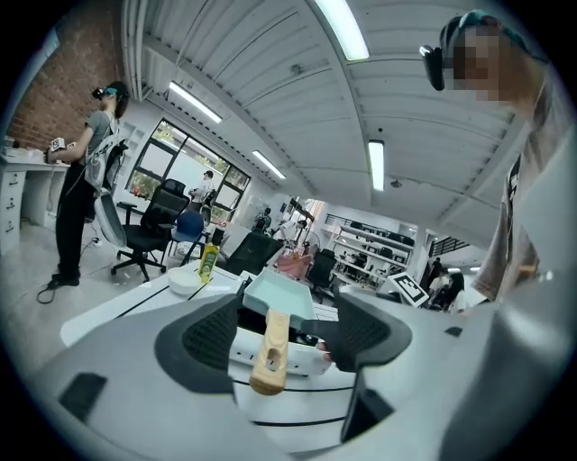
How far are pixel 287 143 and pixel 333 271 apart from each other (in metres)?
3.10

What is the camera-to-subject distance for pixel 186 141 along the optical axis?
274.3 centimetres

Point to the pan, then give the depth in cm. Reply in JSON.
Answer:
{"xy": [278, 292], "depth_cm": 37.9}

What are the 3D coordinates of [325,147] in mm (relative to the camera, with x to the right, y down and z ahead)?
(688, -1566, 2303)

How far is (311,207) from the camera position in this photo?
15.852ft

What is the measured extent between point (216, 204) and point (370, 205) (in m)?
4.63

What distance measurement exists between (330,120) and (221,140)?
10.167 ft

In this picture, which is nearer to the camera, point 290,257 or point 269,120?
point 269,120

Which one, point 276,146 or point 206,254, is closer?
point 206,254

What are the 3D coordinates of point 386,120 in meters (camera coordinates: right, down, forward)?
(1.235, -1.389, 1.217)

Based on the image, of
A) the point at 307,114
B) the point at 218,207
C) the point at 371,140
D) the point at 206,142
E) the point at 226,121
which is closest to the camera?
the point at 371,140

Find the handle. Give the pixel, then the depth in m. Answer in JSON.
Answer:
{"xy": [270, 347], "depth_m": 0.102}

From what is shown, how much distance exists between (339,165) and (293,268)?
2.47 metres

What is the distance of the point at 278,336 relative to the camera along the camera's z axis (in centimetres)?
12.6

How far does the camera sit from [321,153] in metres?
2.53

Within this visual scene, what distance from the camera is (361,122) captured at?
53.57 inches

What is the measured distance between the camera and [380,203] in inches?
125.01

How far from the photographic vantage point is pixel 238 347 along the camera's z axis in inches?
7.15

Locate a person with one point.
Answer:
[74, 203]

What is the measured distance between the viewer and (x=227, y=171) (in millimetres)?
3879
